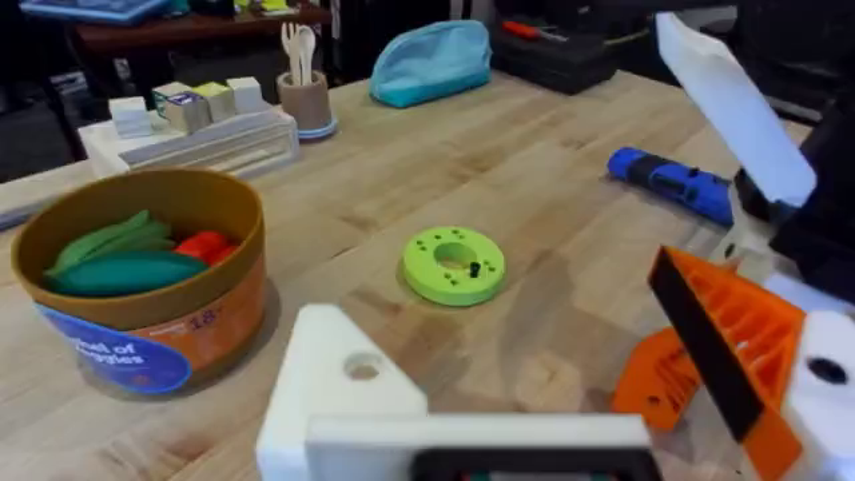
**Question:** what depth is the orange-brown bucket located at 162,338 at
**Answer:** 27.6cm

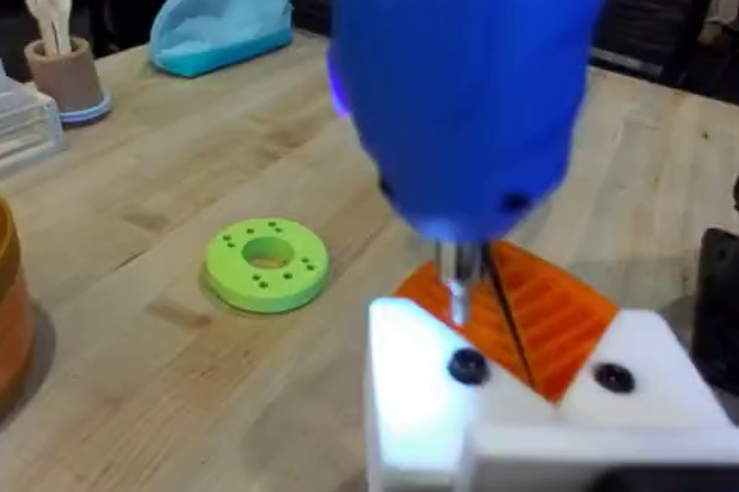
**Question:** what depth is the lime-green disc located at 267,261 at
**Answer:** 42.3cm

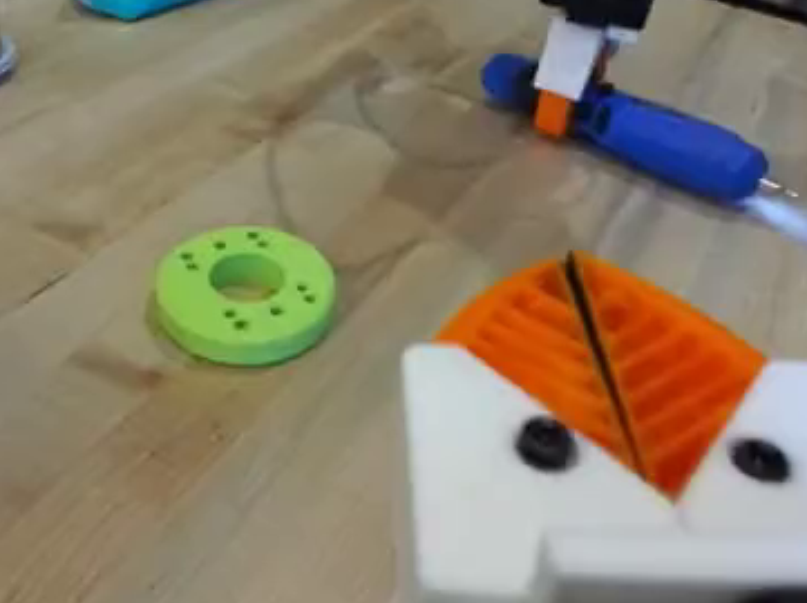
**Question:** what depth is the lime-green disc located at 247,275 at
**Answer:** 42.4cm

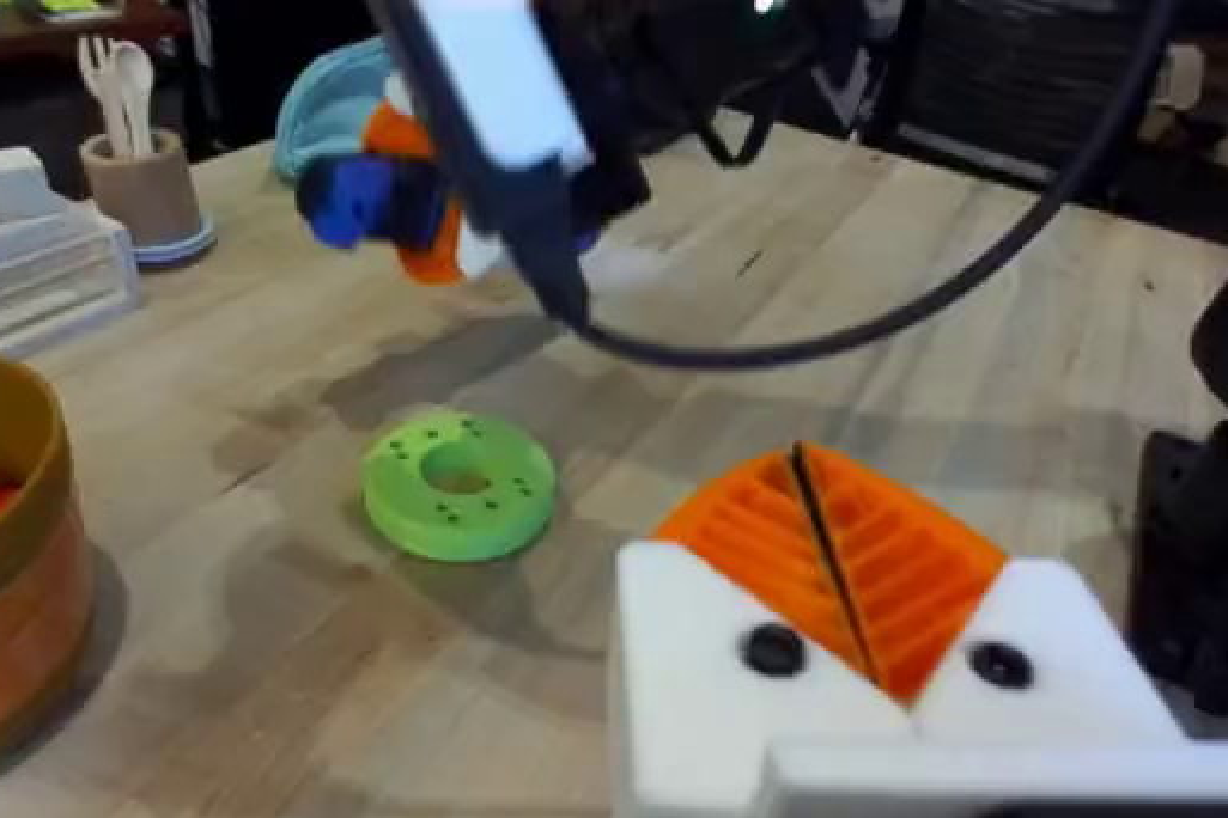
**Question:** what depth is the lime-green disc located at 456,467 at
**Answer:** 42.6cm

